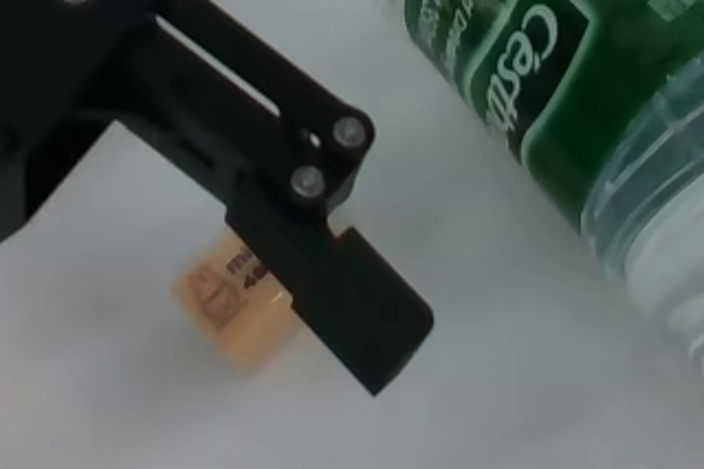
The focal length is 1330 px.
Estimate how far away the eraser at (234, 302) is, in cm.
26.4
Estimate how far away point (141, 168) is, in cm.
28.9
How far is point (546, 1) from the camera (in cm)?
21.5
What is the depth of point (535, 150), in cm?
22.2
